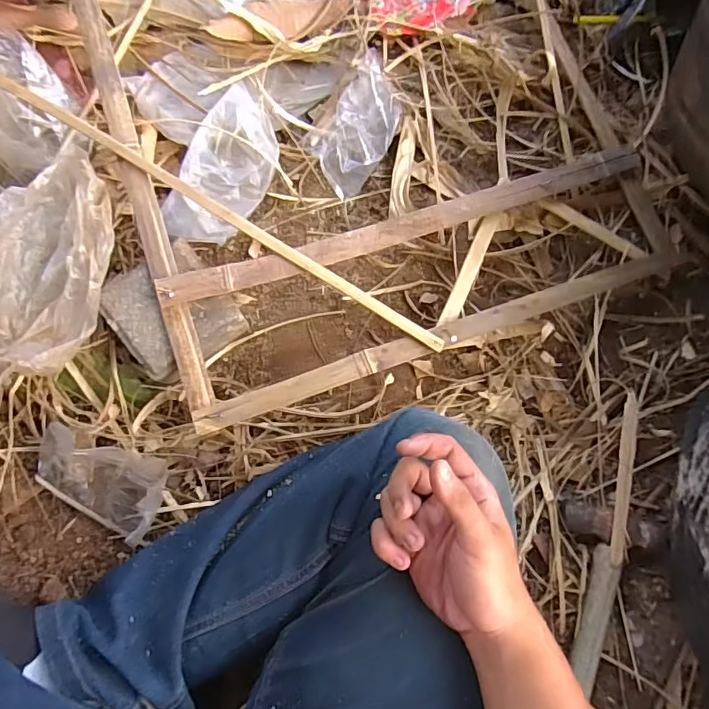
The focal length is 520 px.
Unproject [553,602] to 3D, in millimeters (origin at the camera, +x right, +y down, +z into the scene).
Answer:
(195, 243, 512)

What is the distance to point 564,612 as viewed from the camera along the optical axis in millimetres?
511

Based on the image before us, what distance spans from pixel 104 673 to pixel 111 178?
17.66 inches

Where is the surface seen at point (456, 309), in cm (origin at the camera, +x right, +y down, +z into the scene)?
(10.0, -4.4, 51.3)

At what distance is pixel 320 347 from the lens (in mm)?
534

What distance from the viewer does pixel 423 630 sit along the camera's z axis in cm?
36.3

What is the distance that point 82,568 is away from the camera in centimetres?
51.0

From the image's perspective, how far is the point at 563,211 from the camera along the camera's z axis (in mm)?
555

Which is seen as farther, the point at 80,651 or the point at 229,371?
the point at 229,371

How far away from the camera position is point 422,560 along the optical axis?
0.35m

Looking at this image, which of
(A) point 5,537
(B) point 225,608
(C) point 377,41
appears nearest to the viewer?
(B) point 225,608

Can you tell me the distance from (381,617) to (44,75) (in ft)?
1.89

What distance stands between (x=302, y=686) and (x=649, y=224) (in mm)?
554

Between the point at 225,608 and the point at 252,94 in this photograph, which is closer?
the point at 225,608

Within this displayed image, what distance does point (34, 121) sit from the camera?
20.51 inches

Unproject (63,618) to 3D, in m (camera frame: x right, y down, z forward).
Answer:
(-0.249, 0.226, 0.448)

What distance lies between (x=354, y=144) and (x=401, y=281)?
154 mm

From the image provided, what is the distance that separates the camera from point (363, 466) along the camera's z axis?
39.7cm

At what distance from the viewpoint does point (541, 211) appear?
56.2 cm

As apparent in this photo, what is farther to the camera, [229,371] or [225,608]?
[229,371]

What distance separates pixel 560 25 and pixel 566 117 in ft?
0.41

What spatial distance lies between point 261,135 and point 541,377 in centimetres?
37.5

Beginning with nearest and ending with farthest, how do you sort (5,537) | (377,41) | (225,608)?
(225,608) < (5,537) < (377,41)
